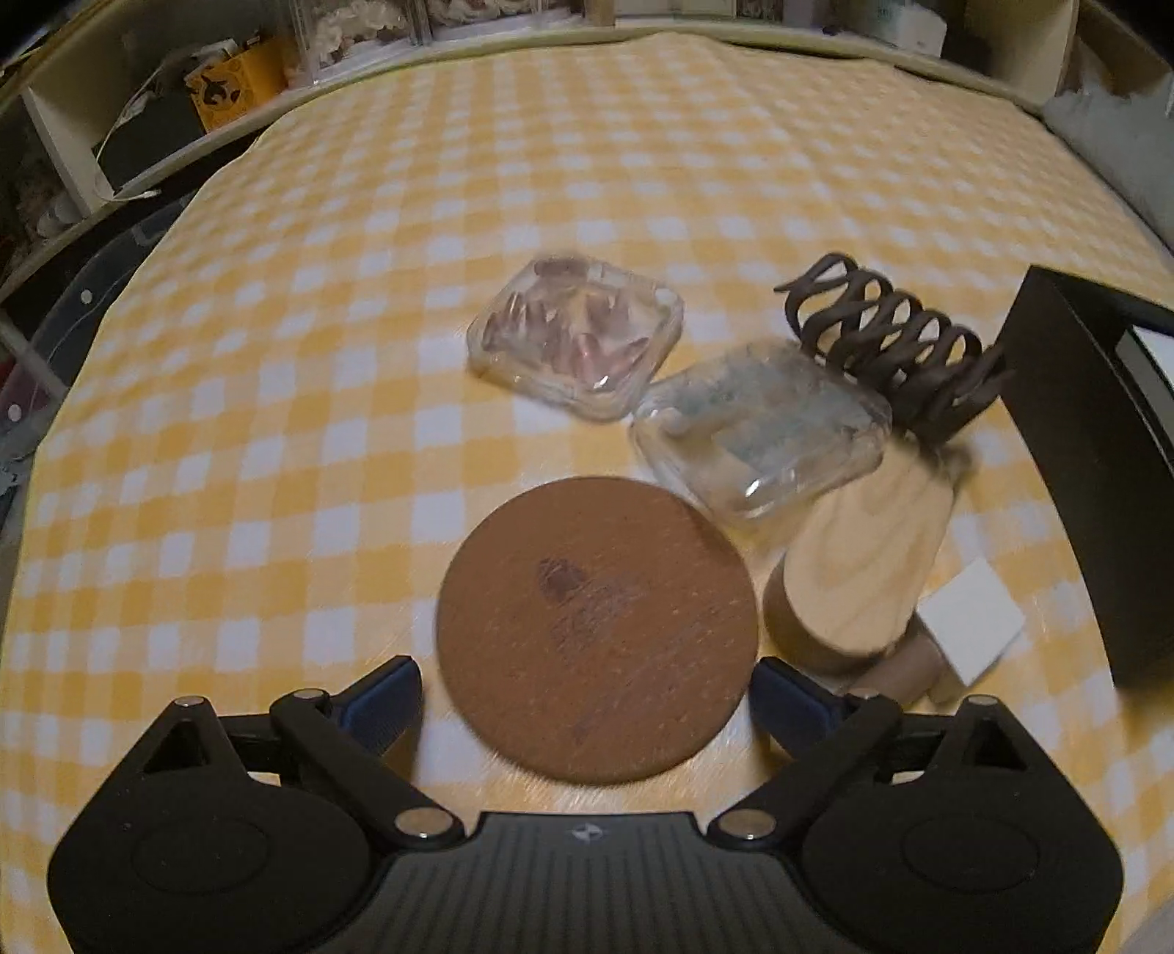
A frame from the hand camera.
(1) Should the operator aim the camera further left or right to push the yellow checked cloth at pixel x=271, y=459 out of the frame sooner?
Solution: right
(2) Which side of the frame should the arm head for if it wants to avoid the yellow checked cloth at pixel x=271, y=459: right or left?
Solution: right
